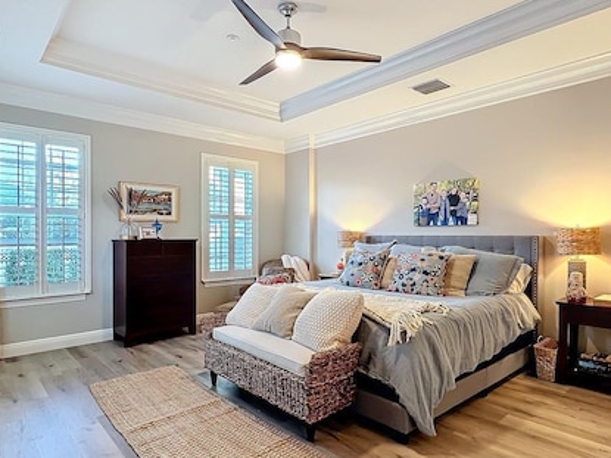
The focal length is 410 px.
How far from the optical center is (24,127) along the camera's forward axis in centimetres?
416

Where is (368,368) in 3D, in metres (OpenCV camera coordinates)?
(0.40, 0.89, 2.57)

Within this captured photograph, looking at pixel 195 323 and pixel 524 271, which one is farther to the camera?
pixel 195 323

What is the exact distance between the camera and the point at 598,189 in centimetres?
352

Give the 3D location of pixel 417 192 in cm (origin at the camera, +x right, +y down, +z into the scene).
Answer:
(130, -42, 477)

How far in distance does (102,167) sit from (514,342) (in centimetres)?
460

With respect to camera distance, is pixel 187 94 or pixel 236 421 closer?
pixel 236 421

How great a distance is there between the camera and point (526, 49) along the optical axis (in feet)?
10.7

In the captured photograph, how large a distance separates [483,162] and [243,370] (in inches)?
125

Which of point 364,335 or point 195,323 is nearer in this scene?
point 364,335

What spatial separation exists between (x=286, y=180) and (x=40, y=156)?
131 inches

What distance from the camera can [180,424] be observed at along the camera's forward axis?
8.57 feet

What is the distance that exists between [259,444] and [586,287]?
307 cm

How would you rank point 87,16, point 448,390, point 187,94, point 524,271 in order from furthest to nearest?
point 187,94
point 524,271
point 87,16
point 448,390

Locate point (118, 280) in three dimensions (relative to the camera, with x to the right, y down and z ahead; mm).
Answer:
(-2135, 595, 4579)

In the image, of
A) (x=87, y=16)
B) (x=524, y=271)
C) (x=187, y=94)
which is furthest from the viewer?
(x=187, y=94)

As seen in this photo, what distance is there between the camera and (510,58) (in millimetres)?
3422

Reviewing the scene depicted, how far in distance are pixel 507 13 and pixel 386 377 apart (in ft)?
9.04

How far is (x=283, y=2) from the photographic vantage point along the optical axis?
9.52 feet

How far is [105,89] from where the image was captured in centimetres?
409

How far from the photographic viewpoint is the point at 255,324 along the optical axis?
2.99 m

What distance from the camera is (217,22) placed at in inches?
125

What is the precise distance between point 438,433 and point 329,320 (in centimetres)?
98
